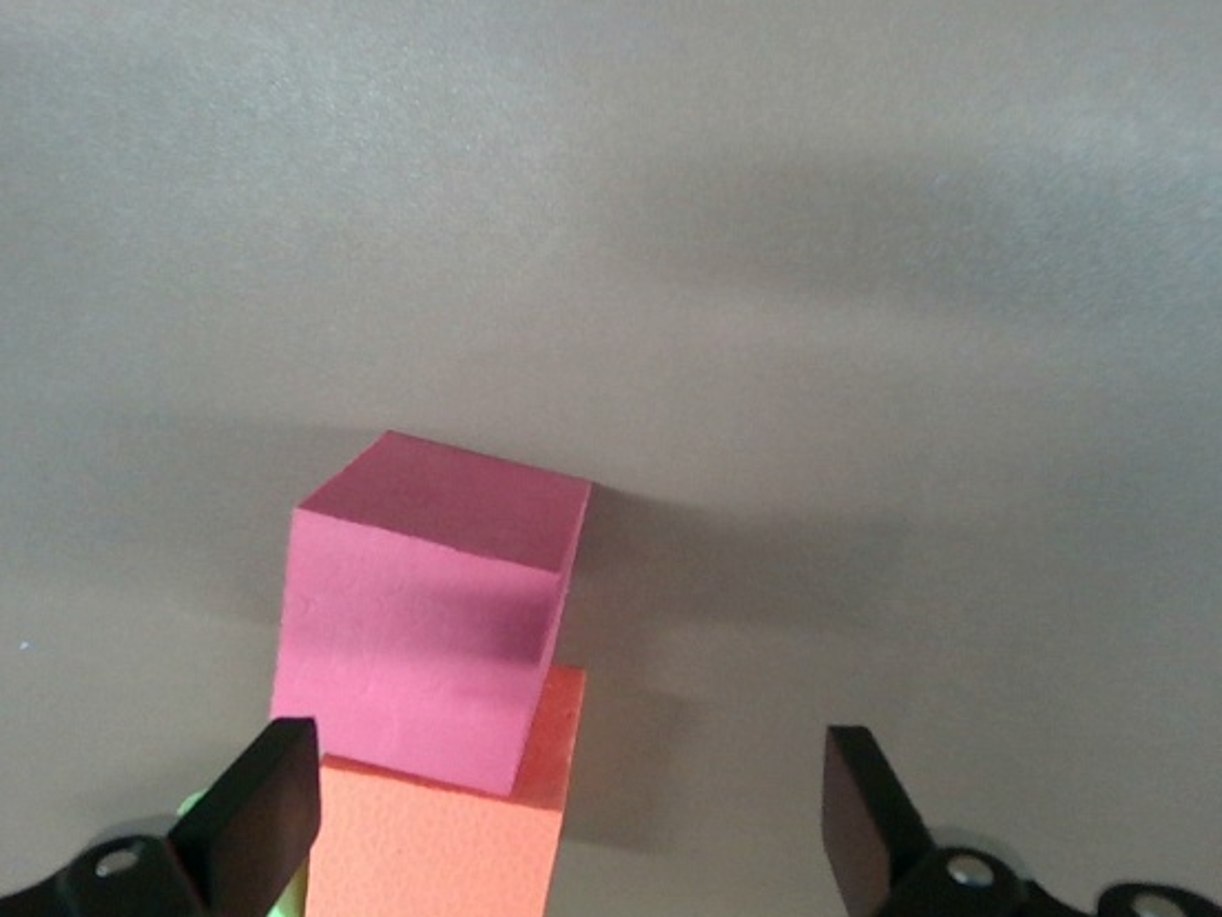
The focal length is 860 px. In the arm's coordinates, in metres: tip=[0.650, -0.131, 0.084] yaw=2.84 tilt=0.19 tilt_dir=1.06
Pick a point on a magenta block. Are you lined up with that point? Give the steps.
Magenta block: pixel (432, 614)
Spot straight below the gripper: (603, 577)
Gap right in the image ≈ -0.034 m
Gap up in the image ≈ 0.017 m (measured in the arm's xy plane; from this camera angle, the point appears below the landing spot)
Image right, in the arm's axes = (cos(yaw), sin(yaw)) = (cos(2.84), sin(2.84)) = (-0.955, 0.297)
Image up, in the arm's axes = (-sin(yaw), cos(yaw)) = (-0.297, -0.955)
Move = gap right · image right + gap up · image up = -0.034 · (-0.955, 0.297) + 0.017 · (-0.297, -0.955) = (0.027, -0.026) m
Goal = tip + move = (0.650, -0.131) + (0.027, -0.026) = (0.677, -0.157) m
Length of the move = √(0.027² + (-0.026)²) = 0.037 m
Lined up (within 0.02 m)? 0.037 ≥ 0.02, so no
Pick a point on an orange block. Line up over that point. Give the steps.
Orange block: pixel (432, 869)
Spot straight below the gripper: (603, 577)
Gap right in the image ≈ -0.039 m
Gap up in the image ≈ -0.051 m
Image right, in the arm's axes = (cos(yaw), sin(yaw)) = (cos(2.84), sin(2.84)) = (-0.955, 0.297)
Image up, in the arm's axes = (-sin(yaw), cos(yaw)) = (-0.297, -0.955)
Move = gap right · image right + gap up · image up = -0.039 · (-0.955, 0.297) + (-0.051) · (-0.297, -0.955) = (0.052, 0.037) m
Goal = tip + move = (0.650, -0.131) + (0.052, 0.037) = (0.702, -0.094) m
Length of the move = √(0.052² + 0.037²) = 0.064 m
Lined up already (within 0.02 m)? 0.064 ≥ 0.02, so no
